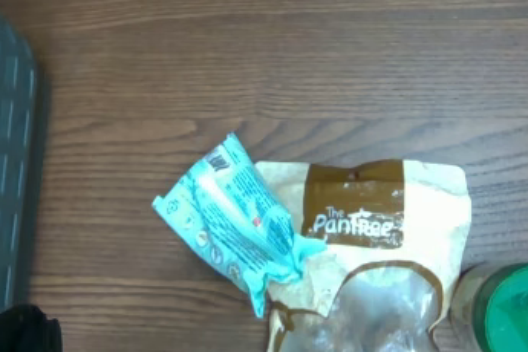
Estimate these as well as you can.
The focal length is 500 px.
Query: Does the teal packet have to be shifted right or left in the frame to come in line with the gripper?
Result: right
Query: Would advancing the gripper 9 centimeters along its pointing direction leave the fingertips short of the point level with the teal packet?
Result: yes
